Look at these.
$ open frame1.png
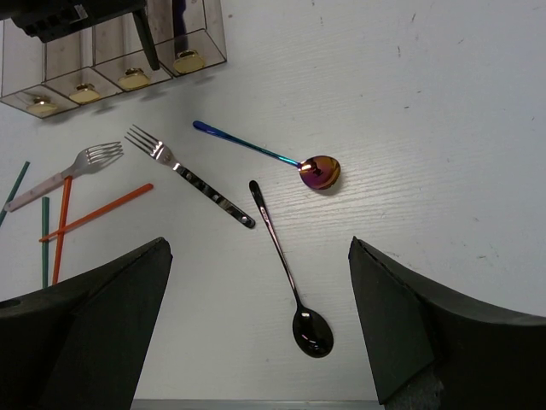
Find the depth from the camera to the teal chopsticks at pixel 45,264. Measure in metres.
Around 0.466 m.
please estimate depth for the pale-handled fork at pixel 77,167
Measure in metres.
Around 0.466 m.
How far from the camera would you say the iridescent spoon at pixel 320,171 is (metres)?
Around 0.352 m.
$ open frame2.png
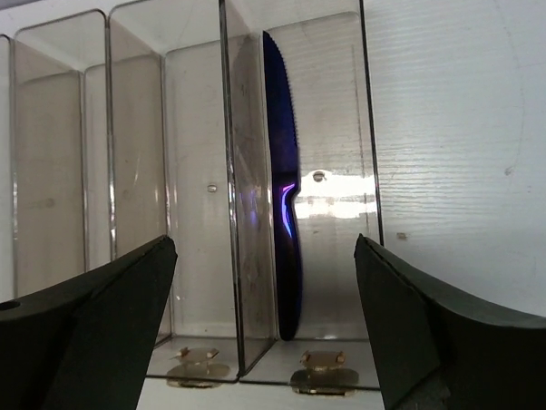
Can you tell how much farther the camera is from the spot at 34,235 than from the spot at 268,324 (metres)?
Around 0.072 m.
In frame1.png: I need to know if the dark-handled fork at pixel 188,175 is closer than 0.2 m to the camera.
No.
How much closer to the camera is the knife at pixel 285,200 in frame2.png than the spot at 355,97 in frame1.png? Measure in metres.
0.135 m.
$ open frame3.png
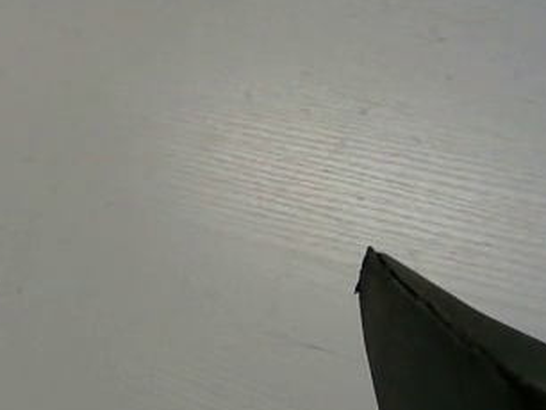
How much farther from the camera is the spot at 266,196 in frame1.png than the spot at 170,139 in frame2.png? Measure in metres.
0.116 m.
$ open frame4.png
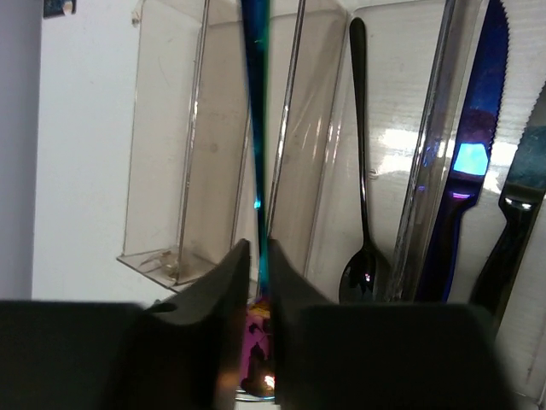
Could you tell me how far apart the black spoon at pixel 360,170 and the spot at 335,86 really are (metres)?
Around 0.066 m.
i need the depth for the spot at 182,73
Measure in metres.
Around 0.338 m.
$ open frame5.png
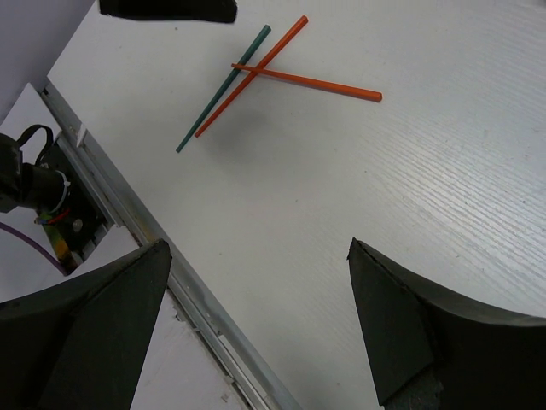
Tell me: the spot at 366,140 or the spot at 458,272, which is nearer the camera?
The spot at 458,272.
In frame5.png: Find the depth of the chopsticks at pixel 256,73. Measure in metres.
Around 0.391 m.
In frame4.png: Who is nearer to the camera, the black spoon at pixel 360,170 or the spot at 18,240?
The black spoon at pixel 360,170.
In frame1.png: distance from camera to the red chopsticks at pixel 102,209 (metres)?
Around 0.450 m.
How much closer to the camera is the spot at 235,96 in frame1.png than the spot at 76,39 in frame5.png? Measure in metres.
0.185 m.
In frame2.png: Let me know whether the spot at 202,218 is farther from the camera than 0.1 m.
Yes.
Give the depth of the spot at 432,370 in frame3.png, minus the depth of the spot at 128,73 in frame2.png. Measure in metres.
-0.136 m.
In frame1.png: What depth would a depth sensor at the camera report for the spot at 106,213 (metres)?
Around 0.453 m.
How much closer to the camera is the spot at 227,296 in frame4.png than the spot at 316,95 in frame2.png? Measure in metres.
0.160 m.
